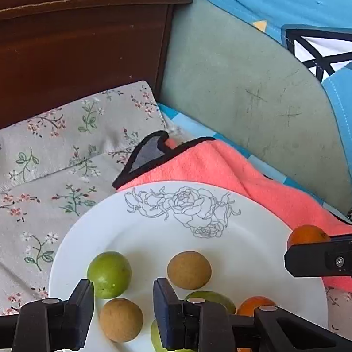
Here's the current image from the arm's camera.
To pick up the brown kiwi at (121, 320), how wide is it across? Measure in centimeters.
2.7
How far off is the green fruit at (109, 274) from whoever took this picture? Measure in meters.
0.204
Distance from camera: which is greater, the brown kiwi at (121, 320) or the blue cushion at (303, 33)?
blue cushion
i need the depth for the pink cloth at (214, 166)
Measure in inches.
11.9
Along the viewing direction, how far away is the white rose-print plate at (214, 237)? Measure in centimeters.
26.2
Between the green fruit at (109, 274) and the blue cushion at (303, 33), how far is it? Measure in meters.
0.308
